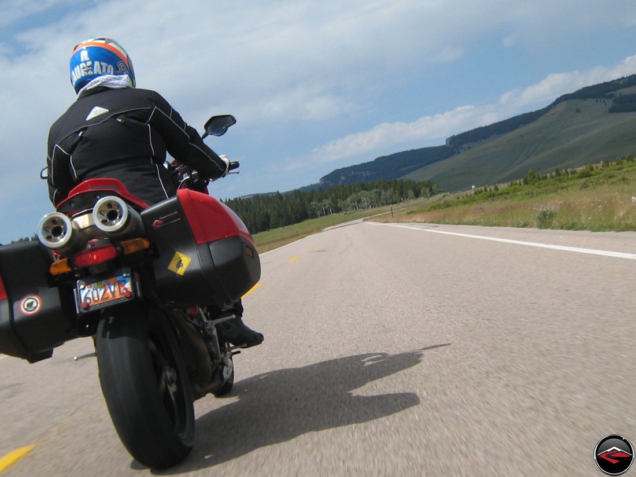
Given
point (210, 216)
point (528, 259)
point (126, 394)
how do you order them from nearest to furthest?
1. point (126, 394)
2. point (210, 216)
3. point (528, 259)

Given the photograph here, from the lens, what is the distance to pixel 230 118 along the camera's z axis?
4.03 metres

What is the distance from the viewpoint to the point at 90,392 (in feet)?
15.5

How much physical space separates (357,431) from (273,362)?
81.8 inches

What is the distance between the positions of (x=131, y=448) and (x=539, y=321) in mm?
3377

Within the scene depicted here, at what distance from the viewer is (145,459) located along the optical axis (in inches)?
100

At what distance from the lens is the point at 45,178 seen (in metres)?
3.68

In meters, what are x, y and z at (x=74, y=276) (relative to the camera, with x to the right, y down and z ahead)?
(-1.20, 0.19, 2.79)

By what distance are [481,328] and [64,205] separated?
3.37m

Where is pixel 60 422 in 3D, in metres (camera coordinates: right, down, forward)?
(-1.78, 1.27, 3.92)

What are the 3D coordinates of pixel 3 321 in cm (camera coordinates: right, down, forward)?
(-150, 39, 269)

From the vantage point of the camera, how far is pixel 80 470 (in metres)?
2.92

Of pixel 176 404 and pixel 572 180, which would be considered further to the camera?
pixel 572 180

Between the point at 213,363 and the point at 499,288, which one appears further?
the point at 499,288

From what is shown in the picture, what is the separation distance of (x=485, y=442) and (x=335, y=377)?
163cm

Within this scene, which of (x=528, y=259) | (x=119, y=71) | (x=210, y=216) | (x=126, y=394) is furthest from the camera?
(x=528, y=259)

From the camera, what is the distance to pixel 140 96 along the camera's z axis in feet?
10.5

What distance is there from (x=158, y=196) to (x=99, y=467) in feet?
4.76

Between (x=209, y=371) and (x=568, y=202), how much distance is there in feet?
54.5

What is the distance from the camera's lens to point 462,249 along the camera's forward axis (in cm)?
1196

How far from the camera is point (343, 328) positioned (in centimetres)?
575

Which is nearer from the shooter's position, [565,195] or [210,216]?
[210,216]

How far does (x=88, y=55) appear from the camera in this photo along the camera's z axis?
3352 millimetres
